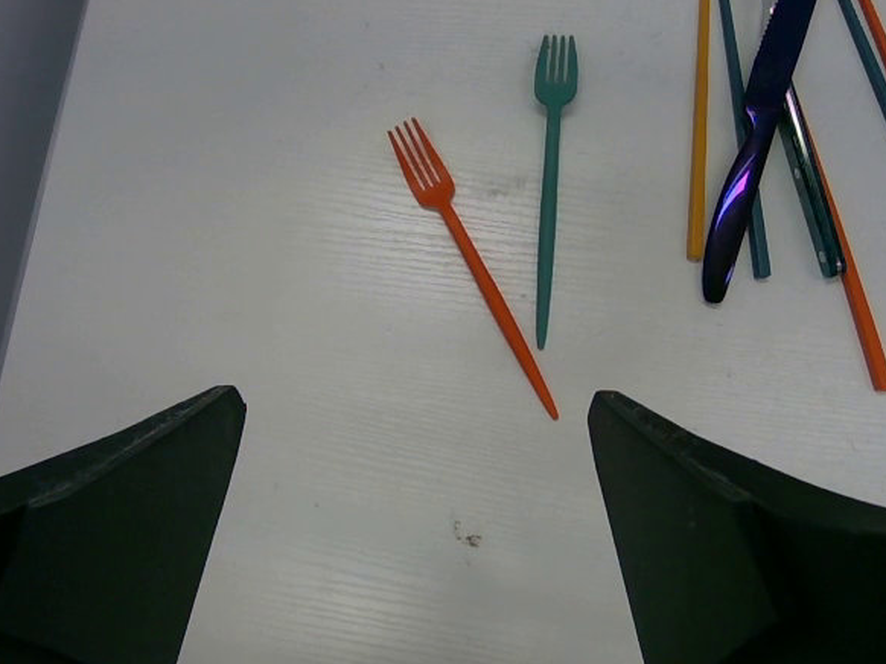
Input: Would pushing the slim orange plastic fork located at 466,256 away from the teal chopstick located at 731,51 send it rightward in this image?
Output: No
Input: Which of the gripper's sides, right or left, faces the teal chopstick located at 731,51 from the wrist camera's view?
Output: Right
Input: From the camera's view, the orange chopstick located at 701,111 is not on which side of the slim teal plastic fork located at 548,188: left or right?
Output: Left
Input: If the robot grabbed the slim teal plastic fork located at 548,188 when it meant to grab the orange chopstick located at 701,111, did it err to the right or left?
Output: Left
